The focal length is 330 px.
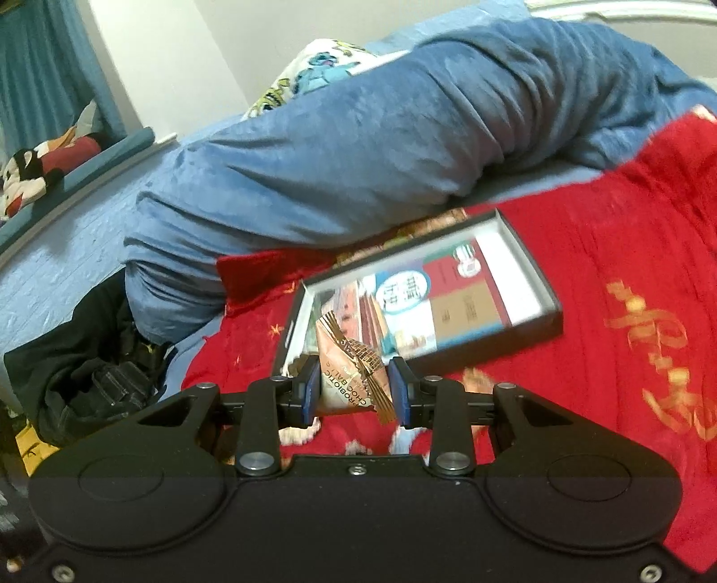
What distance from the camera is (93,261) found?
2.410 feet

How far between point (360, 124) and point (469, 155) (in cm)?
17.3

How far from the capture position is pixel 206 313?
665 mm

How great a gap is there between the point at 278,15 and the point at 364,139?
904 mm

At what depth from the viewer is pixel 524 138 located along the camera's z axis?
46.2cm

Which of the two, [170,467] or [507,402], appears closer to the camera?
[170,467]

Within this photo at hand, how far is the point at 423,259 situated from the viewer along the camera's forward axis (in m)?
0.47

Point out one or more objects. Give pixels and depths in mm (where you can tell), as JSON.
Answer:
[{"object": "red blanket", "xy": [650, 292]}, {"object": "blue duvet", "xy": [359, 157], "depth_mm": 462}]

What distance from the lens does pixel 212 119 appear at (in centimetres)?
106.3

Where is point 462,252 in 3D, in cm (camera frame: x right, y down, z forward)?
(14.1, -4.3, 43.6)

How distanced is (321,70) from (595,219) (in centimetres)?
66.5

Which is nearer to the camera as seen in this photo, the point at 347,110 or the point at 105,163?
the point at 347,110

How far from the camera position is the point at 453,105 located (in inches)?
16.23

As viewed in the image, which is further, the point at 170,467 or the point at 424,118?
the point at 424,118

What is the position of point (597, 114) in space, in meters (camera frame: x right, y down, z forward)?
(0.412, -0.292, 0.408)

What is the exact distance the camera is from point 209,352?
524mm

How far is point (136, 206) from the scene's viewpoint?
1.979 ft

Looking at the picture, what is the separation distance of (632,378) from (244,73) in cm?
145.2
